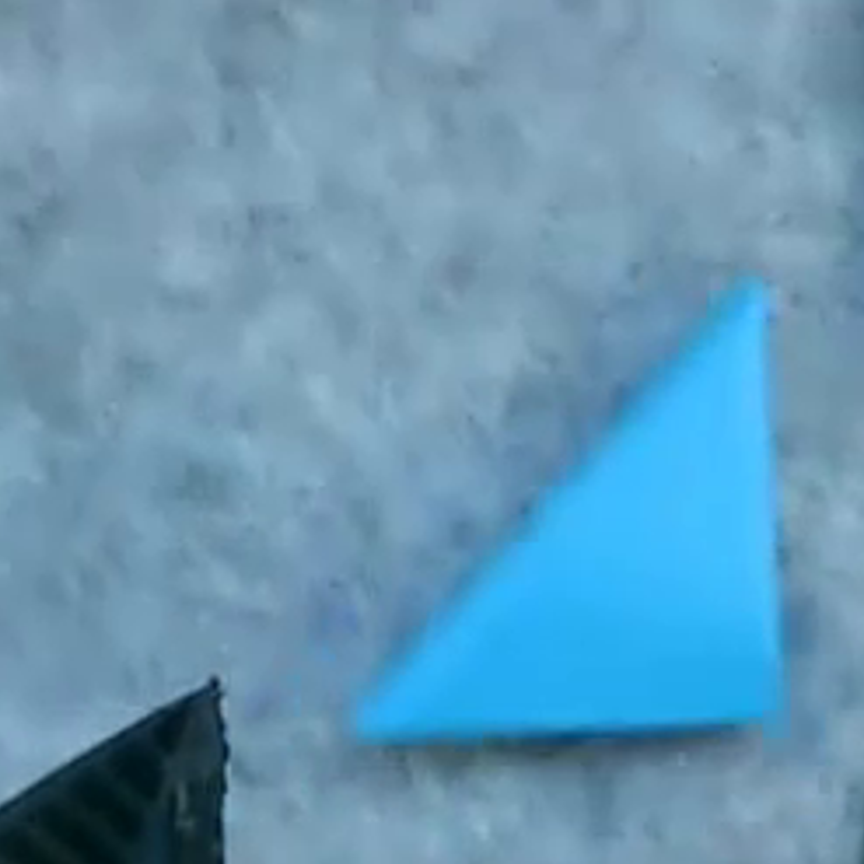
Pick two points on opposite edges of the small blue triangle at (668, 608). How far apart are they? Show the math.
Physical size ≈ 2.5 cm
Opposite edges: (548, 500), (779, 709)
Size in pixels = √((779 - 548)² + (709 - 500)²) = 312 px
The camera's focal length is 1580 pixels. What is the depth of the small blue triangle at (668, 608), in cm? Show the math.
Depth = focal length × physical size / size in pixels = 1580 × 2.5 / 312 = 12.7 cm
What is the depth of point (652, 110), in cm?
12.1
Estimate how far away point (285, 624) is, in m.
0.14
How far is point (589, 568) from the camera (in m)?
0.13
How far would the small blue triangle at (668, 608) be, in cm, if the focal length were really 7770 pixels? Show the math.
Depth = focal length × physical size / size in pixels = 7770 × 2.5 / 312 = 62.3 cm
